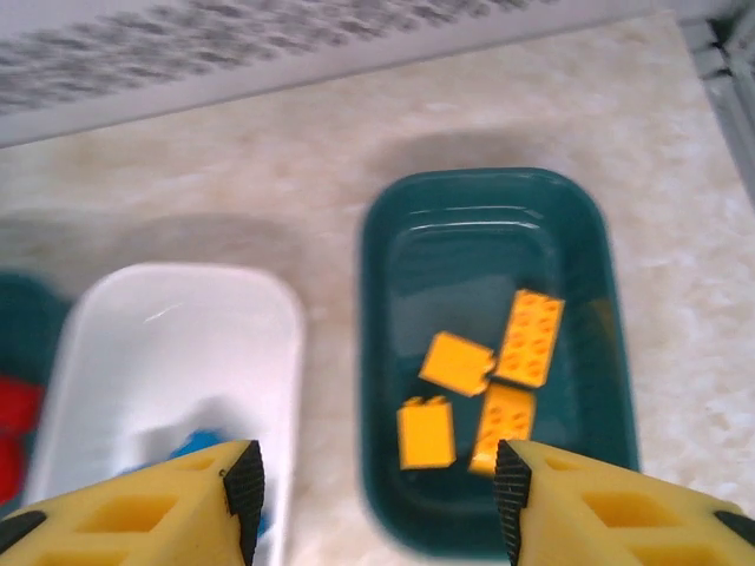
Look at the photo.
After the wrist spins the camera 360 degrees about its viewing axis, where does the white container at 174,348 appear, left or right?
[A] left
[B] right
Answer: A
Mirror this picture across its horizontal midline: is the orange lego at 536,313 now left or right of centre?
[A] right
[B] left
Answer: A
